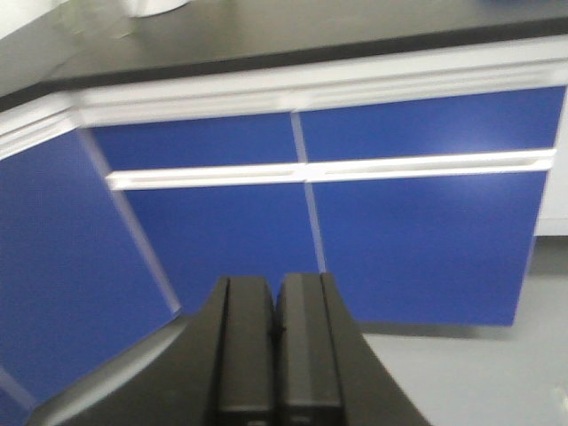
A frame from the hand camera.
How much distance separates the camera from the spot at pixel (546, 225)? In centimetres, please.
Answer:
approx. 115.6 centimetres
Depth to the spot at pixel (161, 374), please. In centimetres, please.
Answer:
approx. 7.7 centimetres
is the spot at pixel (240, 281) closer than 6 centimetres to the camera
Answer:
no
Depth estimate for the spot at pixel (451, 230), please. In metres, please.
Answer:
approx. 0.799 metres
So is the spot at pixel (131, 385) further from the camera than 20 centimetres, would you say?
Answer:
no
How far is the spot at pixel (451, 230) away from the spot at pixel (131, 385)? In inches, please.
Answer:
approx. 31.7 inches
